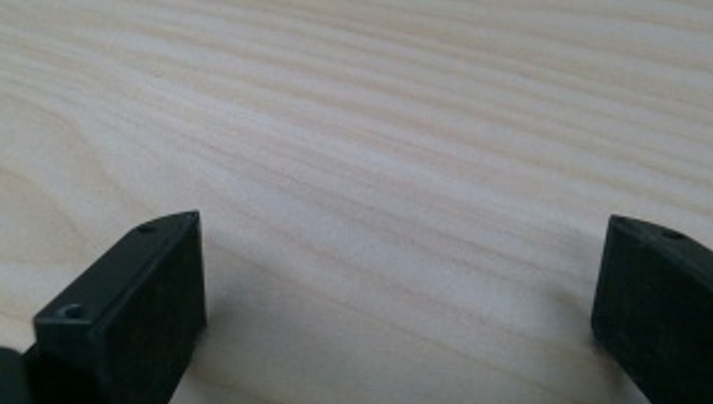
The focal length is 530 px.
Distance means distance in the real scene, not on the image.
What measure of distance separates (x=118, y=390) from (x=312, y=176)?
6.6 centimetres

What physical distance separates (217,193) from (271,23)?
0.055 meters

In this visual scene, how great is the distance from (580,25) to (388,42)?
2.09 inches

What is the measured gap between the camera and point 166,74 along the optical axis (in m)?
0.134

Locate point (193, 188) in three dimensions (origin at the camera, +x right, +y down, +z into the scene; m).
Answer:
(-0.036, -0.003, 0.117)

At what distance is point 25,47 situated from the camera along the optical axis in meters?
0.138

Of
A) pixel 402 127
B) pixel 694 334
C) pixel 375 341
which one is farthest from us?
pixel 402 127

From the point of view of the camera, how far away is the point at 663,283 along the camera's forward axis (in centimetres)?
7.2

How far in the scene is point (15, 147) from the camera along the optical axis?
0.122 metres

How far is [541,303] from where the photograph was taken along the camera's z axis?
4.13 inches

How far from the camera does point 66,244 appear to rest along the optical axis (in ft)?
0.359

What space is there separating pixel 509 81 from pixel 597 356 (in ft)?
0.227

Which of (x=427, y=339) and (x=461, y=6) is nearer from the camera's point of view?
(x=427, y=339)

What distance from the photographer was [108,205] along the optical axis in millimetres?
114

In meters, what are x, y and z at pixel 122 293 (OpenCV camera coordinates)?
(-0.029, 0.011, 0.064)

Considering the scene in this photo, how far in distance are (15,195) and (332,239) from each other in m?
0.071

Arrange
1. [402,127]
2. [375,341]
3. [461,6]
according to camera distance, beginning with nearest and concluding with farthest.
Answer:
[375,341]
[402,127]
[461,6]

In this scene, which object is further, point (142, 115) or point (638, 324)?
point (142, 115)

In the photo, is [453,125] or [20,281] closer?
[20,281]

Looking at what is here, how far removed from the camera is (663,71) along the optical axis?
0.137 m

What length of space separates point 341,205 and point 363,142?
1.8 centimetres

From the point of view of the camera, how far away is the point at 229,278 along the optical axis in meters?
0.106

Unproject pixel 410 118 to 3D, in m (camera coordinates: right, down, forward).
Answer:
(0.013, -0.020, 0.128)
